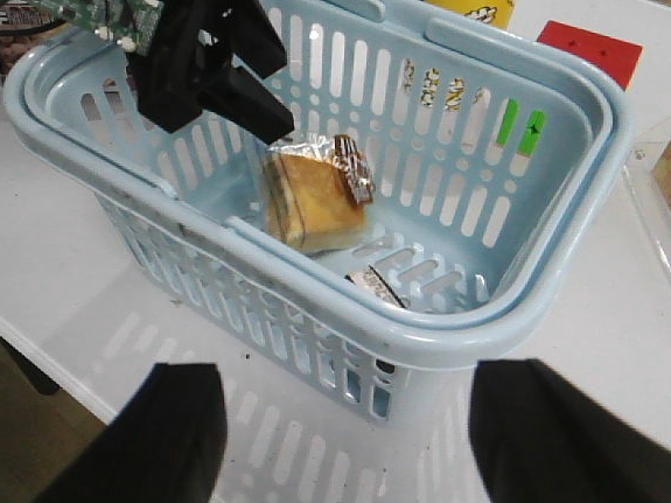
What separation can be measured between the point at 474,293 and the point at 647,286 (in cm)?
14.6

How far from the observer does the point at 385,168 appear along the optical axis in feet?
1.531

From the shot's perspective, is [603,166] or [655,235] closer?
[603,166]

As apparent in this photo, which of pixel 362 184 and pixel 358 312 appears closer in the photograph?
pixel 358 312

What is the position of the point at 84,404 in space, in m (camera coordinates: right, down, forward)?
(-0.175, 0.107, 0.404)

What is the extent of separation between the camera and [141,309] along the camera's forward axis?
44.7 cm

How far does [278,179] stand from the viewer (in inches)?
17.36

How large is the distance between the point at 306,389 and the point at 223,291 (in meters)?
0.101

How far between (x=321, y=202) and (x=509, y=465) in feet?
1.177

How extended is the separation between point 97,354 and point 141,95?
0.229 meters

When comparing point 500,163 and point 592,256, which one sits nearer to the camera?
point 500,163

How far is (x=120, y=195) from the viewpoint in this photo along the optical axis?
281 mm

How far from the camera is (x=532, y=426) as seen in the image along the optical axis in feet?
0.297

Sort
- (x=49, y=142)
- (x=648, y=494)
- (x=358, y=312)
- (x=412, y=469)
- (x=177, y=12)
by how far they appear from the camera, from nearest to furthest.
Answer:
(x=648, y=494) < (x=358, y=312) < (x=177, y=12) < (x=49, y=142) < (x=412, y=469)

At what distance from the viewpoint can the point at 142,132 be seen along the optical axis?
0.413m

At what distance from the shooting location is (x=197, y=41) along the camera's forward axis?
28.7 cm

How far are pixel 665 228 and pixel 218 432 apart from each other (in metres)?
0.509

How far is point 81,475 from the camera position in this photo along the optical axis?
3.15 inches

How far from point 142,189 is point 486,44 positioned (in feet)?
0.734

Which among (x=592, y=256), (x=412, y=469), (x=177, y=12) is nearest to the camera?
(x=177, y=12)

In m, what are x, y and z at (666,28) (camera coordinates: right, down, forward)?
(0.402, -0.270, 0.702)

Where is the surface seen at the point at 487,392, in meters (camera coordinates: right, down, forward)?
(0.027, 0.025, 0.104)

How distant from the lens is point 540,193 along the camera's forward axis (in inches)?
15.07
